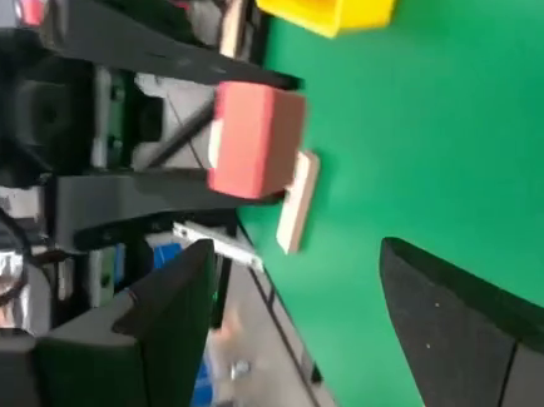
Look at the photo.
Which way do you shift the gripper sideways to widen the gap between it and the yellow slatted plastic tray at (352, 6)? Left.
Please determine whether the block at (261, 109) exceeds 20 millimeters in straight-line distance from the gripper's fingertips. Answer yes or no. Yes.
If the robot picked up the block at (261, 109), which way would it have to carry it in the image to reach the yellow slatted plastic tray at (352, 6), down or up? Up.
Quick one: is the yellow slatted plastic tray at (352, 6) farther from the lens than the block at (261, 109), or closer? Farther.
